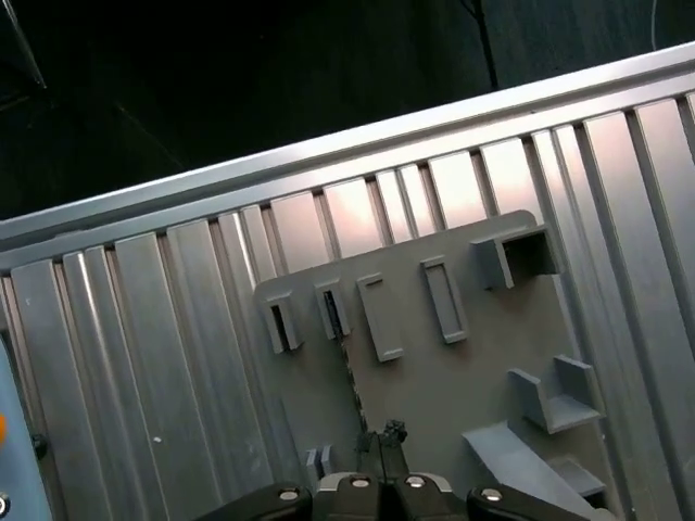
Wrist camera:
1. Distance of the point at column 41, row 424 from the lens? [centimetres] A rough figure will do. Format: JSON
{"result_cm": 31}
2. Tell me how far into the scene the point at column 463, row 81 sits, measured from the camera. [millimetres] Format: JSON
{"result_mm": 1086}
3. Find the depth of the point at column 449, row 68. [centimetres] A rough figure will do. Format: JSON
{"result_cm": 109}
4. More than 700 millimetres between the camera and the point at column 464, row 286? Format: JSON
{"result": false}
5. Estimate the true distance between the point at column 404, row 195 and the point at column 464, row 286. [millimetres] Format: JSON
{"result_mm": 78}
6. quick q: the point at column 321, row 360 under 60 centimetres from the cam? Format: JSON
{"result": true}
